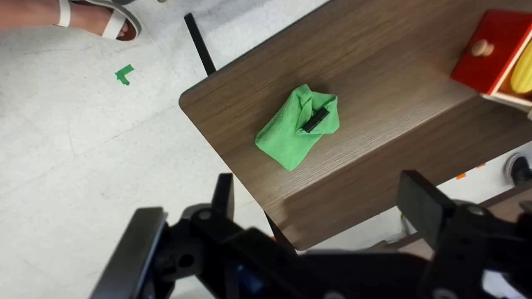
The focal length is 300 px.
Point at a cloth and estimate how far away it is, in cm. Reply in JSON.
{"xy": [283, 140], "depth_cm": 55.4}
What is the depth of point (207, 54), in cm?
103.0
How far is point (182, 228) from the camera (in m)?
0.115
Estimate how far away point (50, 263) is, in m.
1.619
